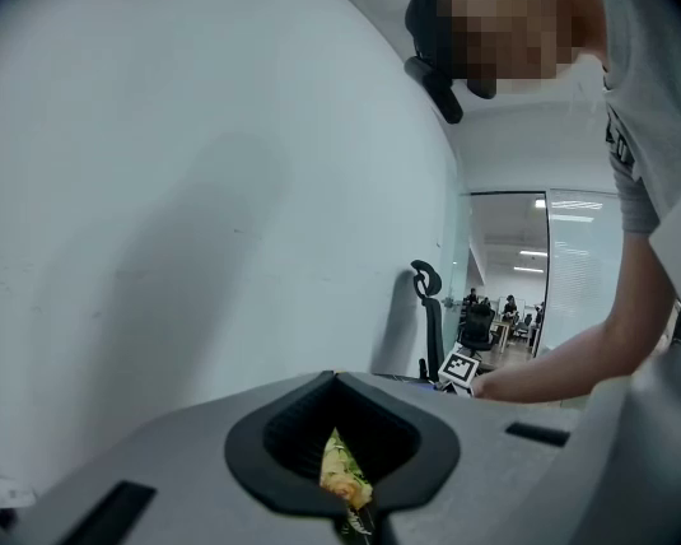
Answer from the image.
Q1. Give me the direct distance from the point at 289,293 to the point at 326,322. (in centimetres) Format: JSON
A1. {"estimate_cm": 17.4}

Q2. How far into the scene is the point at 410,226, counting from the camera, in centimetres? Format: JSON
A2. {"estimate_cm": 97.3}

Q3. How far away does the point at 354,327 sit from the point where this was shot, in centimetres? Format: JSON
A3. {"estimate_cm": 70.3}

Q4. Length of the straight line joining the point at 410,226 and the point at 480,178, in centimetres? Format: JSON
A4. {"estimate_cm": 184.0}

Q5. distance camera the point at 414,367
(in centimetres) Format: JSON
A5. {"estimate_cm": 126.5}

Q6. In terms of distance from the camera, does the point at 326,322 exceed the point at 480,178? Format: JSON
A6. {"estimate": false}

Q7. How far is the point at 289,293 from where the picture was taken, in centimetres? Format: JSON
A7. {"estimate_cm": 49.4}

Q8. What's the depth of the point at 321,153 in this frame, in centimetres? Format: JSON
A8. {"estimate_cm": 52.5}

